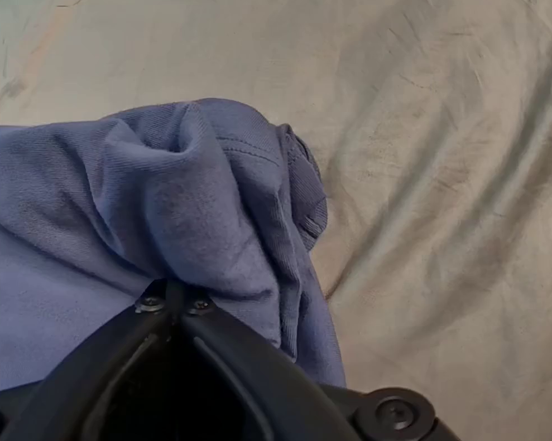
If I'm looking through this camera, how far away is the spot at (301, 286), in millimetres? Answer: 102
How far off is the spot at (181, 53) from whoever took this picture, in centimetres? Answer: 15.8
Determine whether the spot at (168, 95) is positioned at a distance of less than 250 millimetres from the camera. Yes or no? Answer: yes
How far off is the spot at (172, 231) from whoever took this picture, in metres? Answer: 0.087
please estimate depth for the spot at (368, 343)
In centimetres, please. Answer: 10.2
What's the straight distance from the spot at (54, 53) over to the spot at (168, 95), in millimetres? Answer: 165
